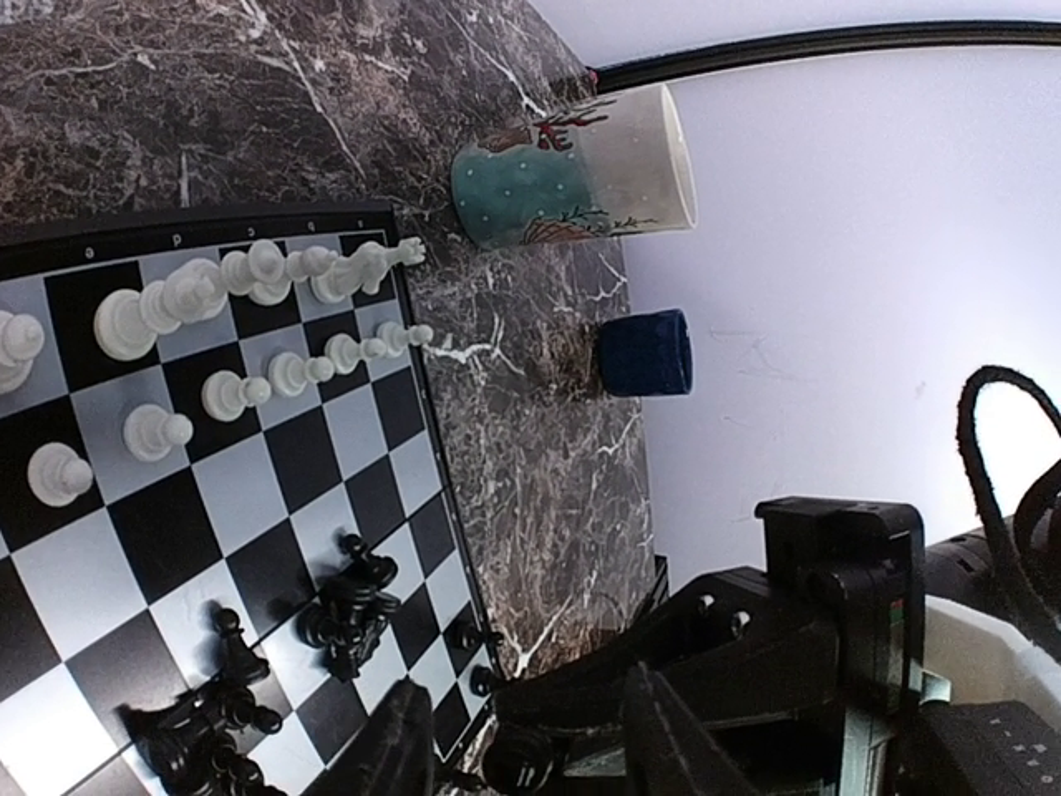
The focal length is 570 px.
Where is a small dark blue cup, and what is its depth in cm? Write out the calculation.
Pixel: (642, 349)
Edge pixels: (642, 316), (648, 395)
Span in the image = √((648 − 642)² + (395 − 316)²) = 79 px
Physical span ≈ 8.1 cm
Distance from the camera = focal length × physical span / span in the image = 570 × 8.1 / 79 = 58.4 cm
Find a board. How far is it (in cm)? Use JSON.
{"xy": [116, 576], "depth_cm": 12.4}
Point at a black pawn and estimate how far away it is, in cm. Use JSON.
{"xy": [244, 670], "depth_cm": 14.7}
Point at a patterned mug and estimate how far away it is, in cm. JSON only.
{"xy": [599, 169], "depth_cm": 29.2}
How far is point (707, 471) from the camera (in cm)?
78.5
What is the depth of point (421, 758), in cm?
7.2
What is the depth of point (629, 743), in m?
0.081
